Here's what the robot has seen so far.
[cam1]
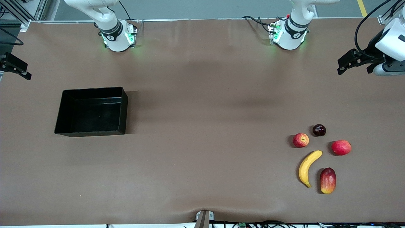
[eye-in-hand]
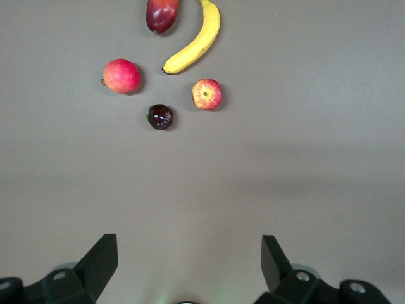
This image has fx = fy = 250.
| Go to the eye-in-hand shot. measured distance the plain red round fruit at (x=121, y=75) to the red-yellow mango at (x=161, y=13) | 158 millimetres. |
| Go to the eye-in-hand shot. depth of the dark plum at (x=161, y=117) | 556 millimetres. |
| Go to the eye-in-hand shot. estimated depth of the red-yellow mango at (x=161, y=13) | 519 millimetres. |
